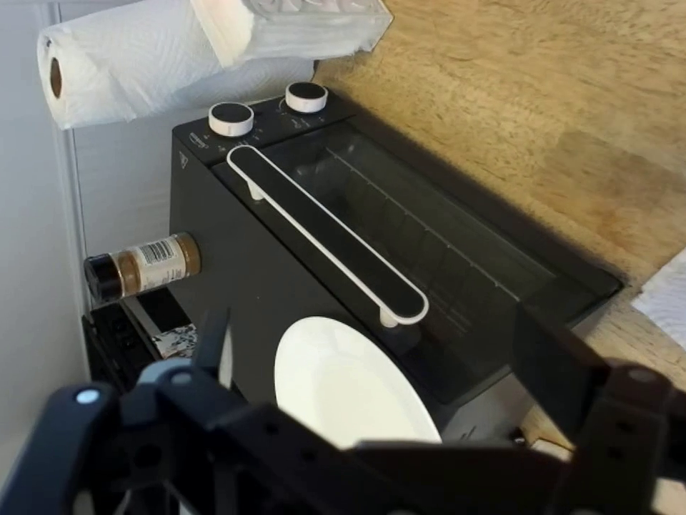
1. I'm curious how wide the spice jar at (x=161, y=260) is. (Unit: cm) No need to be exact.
4 cm wide.
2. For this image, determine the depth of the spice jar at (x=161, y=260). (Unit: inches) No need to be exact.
Somewhere near 19 in.
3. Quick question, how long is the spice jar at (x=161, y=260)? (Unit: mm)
I'd say 105 mm.
